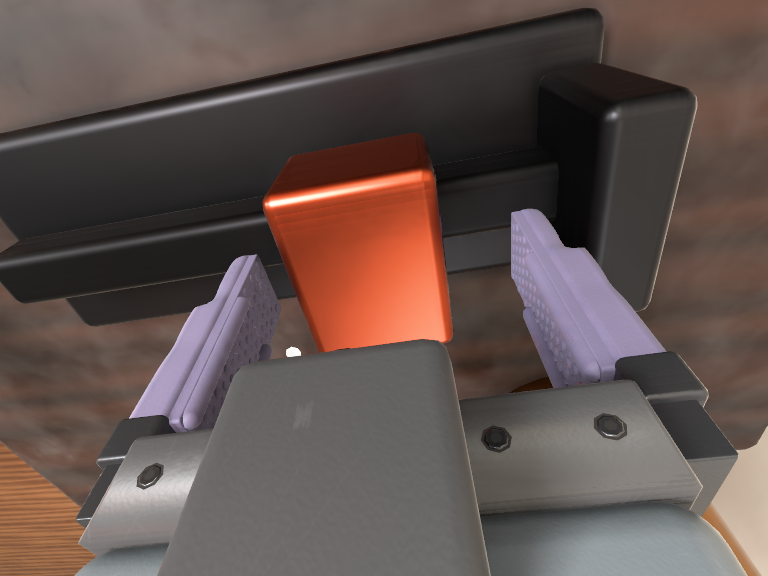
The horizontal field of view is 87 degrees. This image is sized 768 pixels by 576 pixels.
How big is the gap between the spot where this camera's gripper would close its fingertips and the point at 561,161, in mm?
86

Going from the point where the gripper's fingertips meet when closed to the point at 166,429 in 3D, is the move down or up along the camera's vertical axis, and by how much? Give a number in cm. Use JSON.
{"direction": "down", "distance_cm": 4.2}

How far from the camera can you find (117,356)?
316 millimetres

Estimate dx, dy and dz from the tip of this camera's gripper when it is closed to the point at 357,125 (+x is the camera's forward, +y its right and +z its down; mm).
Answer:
(45, -14, -72)

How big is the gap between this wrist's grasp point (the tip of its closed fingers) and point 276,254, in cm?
6.9

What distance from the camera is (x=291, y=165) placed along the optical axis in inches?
6.20

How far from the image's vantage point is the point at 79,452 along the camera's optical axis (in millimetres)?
393

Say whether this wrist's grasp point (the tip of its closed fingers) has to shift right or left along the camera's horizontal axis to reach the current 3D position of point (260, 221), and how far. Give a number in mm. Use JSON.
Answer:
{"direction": "left", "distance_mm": 59}

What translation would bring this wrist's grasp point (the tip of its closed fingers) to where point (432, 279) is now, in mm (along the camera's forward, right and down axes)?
(-8, 17, 6)

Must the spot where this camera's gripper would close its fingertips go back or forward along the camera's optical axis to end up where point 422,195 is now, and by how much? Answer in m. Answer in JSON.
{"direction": "back", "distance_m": 0.027}

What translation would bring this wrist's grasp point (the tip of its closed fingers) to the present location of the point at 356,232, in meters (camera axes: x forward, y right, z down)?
(-0.019, -0.011, -0.010)

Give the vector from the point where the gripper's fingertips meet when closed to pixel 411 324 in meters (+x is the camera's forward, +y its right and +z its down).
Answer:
(0.005, 0.010, 0.024)

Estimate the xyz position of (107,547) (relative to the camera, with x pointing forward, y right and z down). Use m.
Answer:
(0.065, -0.045, 0.042)

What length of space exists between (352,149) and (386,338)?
0.254 feet

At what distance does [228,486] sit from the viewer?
0.04m

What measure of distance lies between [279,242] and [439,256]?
5.7cm

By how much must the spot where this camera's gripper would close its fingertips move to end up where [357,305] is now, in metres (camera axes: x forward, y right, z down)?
(0.000, -0.011, 0.016)

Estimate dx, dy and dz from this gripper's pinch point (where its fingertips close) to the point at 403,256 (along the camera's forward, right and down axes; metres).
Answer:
(-0.013, 0.006, -0.002)

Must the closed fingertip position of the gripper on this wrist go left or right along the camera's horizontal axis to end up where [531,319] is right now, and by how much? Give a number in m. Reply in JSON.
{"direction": "right", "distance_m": 0.047}

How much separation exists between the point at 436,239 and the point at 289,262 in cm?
5.4
